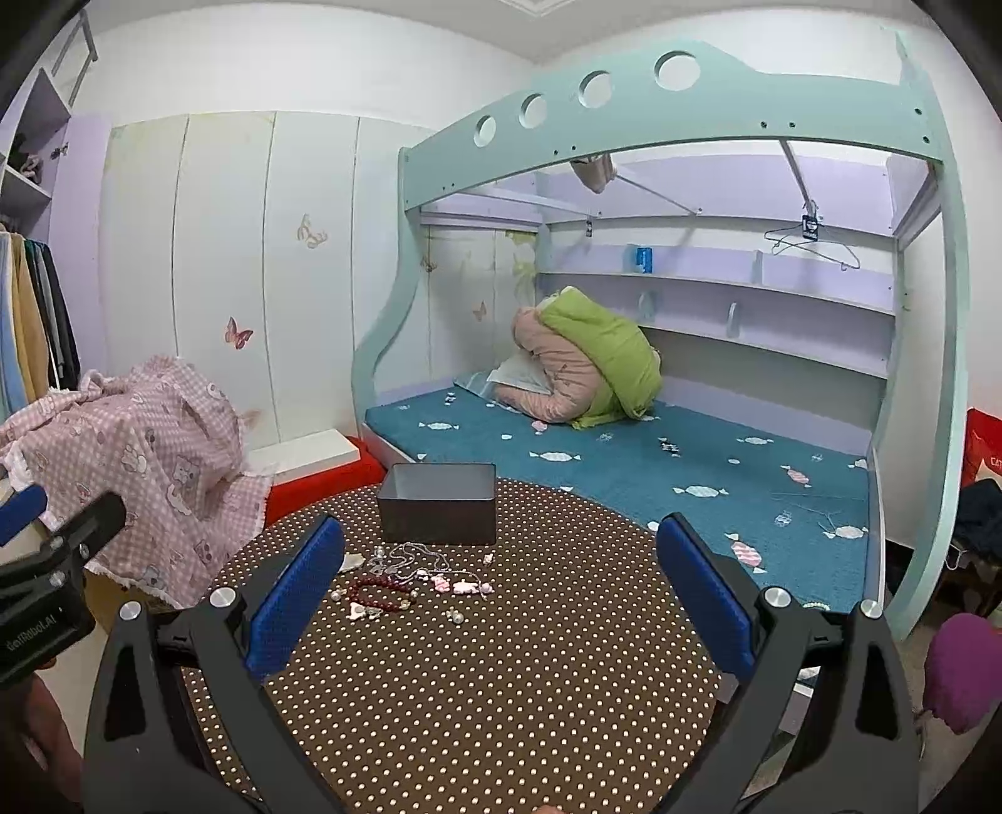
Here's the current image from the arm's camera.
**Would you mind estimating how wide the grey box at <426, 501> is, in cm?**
Approximately 14.2 centimetres

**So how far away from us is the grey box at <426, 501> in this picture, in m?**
Approximately 0.437 metres

